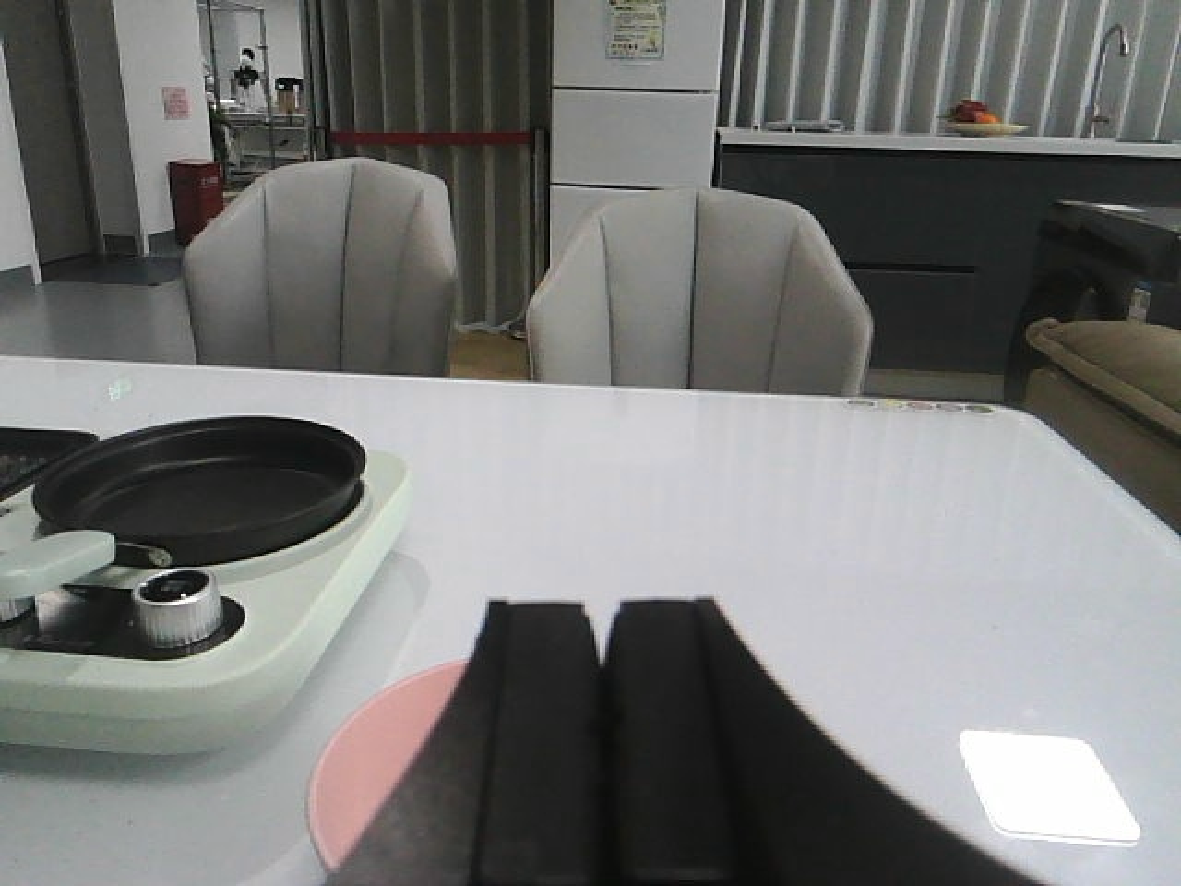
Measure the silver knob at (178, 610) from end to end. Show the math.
Actual span ≈ 3.4 cm
Edge pixels: (167, 572), (190, 646)
Span in the image = √((190 - 167)² + (646 - 572)²) = 77 px
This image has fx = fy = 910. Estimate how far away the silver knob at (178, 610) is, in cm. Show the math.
Depth = focal length × actual span / span in the image = 910 × 3.4 / 77 = 40.2 cm
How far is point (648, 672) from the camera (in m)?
0.097
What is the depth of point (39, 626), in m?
0.382
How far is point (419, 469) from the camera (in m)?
0.707
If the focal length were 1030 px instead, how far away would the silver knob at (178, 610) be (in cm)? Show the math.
Depth = focal length × actual span / span in the image = 1030 × 3.4 / 77 = 45.5 cm
